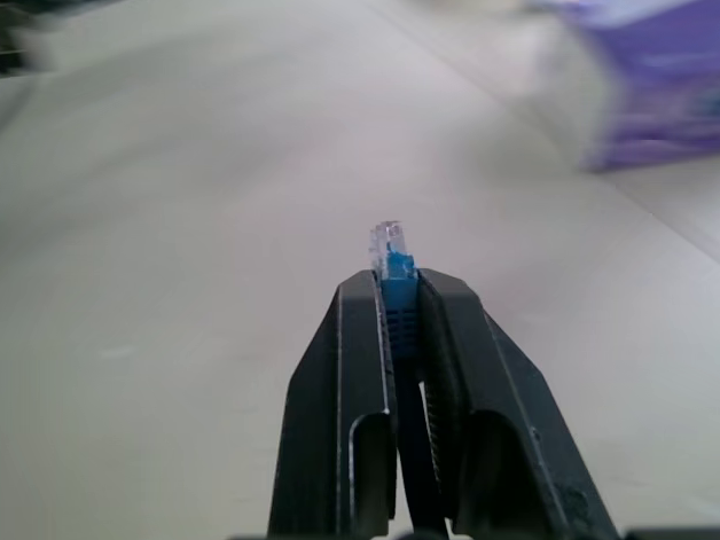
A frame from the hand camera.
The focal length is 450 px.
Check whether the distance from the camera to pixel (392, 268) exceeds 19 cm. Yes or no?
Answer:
no
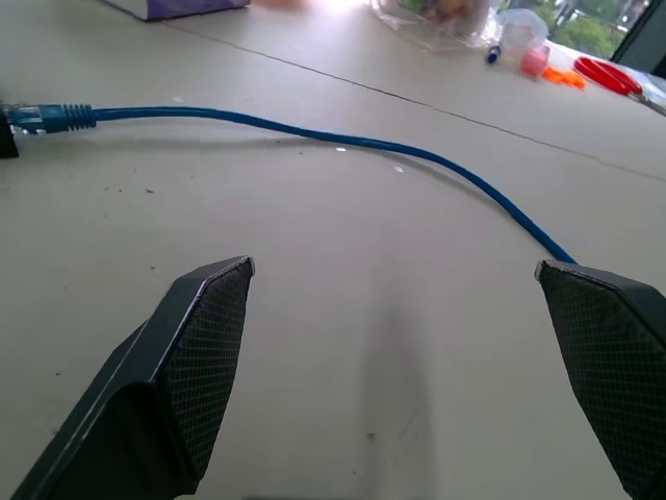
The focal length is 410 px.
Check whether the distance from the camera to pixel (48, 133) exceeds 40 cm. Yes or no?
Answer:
no
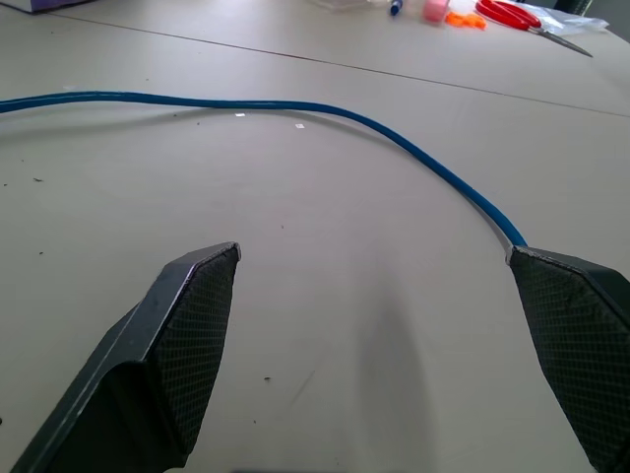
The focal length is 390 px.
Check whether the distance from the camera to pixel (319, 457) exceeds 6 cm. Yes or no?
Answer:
yes
